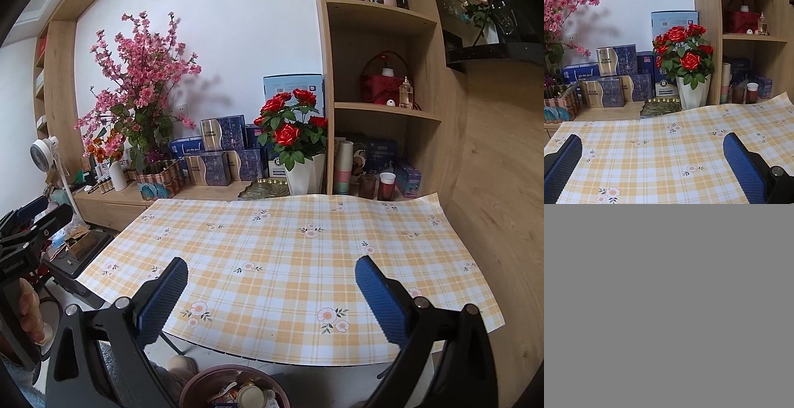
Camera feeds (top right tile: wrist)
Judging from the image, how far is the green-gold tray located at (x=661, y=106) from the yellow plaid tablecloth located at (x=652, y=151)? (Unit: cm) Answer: About 38.8 cm
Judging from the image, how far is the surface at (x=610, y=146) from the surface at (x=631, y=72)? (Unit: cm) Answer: About 46.3 cm
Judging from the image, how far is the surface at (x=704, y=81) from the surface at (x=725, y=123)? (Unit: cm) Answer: About 20.3 cm
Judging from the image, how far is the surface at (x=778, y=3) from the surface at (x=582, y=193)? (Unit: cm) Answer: About 120.1 cm
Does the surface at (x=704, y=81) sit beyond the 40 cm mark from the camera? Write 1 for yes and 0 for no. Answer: 1
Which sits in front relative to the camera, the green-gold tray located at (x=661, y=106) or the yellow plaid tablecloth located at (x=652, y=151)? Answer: The yellow plaid tablecloth
